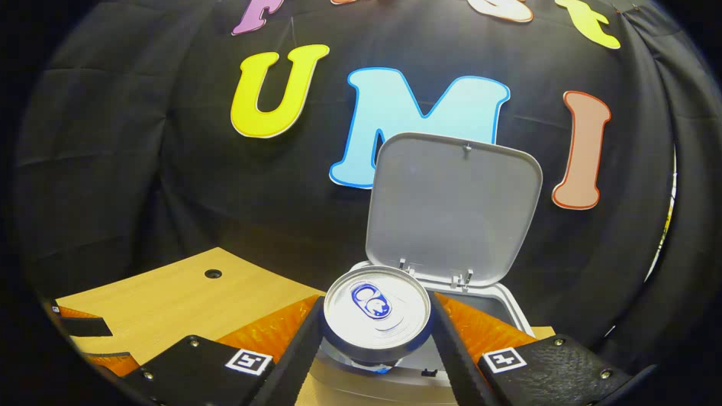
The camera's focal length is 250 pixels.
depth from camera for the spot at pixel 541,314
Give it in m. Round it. 0.46 m.
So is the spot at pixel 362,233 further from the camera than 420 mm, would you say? Yes.
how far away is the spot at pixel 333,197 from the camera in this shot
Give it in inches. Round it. 21 in.
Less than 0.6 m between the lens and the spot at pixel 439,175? Yes.
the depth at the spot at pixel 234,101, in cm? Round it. 58 cm.
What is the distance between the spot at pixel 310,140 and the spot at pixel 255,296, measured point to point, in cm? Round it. 47 cm.
